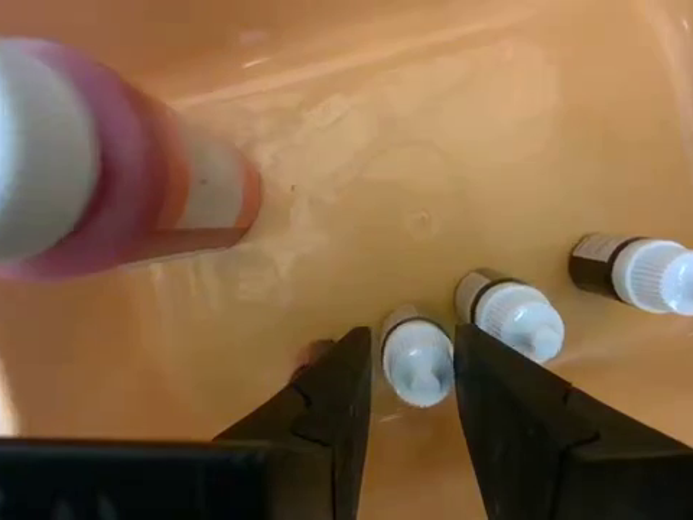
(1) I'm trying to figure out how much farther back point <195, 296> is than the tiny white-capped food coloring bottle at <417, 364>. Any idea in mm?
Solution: 42
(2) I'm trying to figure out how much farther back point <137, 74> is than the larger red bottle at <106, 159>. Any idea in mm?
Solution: 63
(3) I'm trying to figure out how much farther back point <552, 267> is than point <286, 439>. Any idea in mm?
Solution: 84
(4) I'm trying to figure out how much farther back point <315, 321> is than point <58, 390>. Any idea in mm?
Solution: 41
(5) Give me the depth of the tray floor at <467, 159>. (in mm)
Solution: 138
